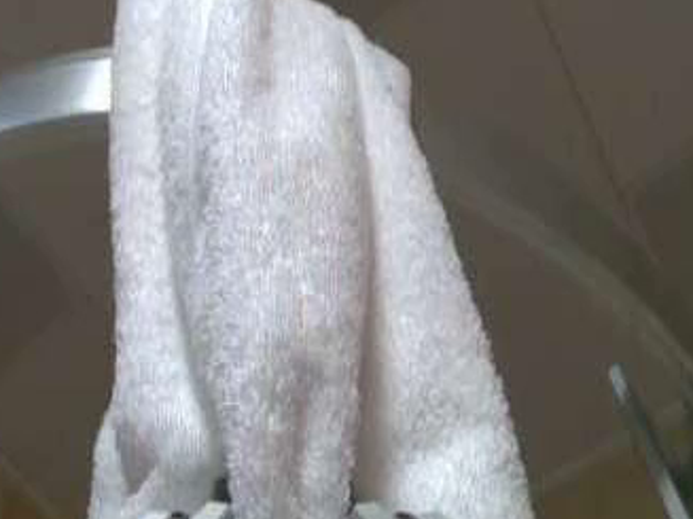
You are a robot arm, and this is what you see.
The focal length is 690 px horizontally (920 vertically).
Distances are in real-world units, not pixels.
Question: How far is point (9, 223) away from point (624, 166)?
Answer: 73.0 centimetres.

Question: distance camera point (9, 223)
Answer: 81.5 centimetres.

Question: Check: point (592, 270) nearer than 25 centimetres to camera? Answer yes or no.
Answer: No.

